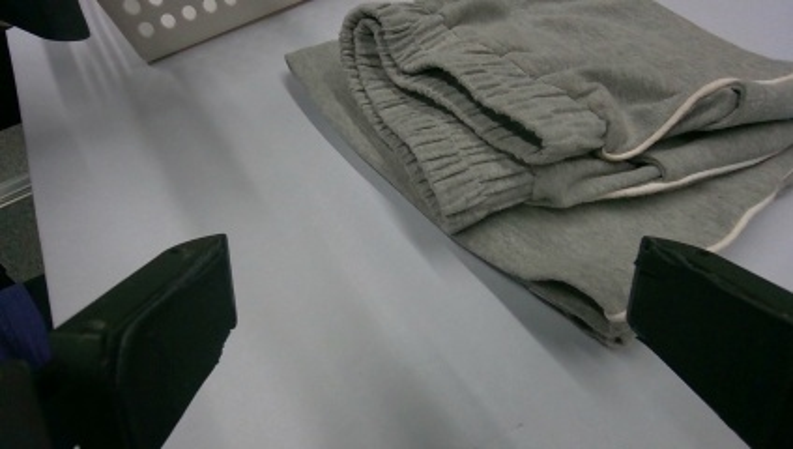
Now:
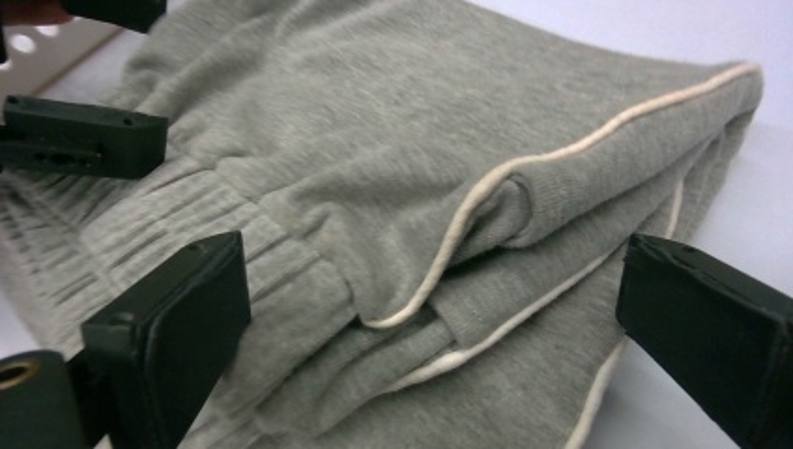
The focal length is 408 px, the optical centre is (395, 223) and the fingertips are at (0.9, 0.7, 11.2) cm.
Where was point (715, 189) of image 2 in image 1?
out of view
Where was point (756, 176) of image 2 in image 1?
out of view
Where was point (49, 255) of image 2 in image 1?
[371, 82]
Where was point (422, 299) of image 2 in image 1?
[647, 146]
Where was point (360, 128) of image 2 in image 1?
[593, 63]
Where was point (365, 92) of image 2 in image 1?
[588, 49]
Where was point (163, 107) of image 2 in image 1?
[450, 17]
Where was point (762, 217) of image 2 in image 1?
out of view
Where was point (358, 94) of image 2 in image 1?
[582, 49]
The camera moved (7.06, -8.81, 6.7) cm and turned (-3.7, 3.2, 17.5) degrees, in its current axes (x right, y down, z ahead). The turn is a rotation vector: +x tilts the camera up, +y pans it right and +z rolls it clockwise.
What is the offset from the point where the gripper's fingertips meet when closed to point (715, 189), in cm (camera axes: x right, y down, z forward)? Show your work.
Match in image 1: out of view, so can't triangulate
Depth ≈ 12.2 cm
Right of the camera = (x − centre x) × depth / focal length = (715 − 395) × 12.2 / 408 = 9.6 cm
Down from the camera = (y − centre y) × depth / focal length = (189 − 223) × 12.2 / 408 = -1.0 cm
Offset = (right, down, depth) − fingertips = (9.6, -1.0, 12.2) − (0.9, 0.7, 11.2) = (8.7, -1.7, 1.0) cm
Between the fingers? no
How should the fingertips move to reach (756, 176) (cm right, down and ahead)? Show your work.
Match in image 1: out of view, so can't triangulate
Depth ≈ 12.7 cm
Right of the camera ≈ 11.4 cm
Down from the camera ≈ -1.5 cm
Offset = (right, down, depth) − fingertips = (11.4, -1.5, 12.7) − (0.9, 0.7, 11.2) = (10.5, -2.2, 1.5) cm
Between the fingers? no
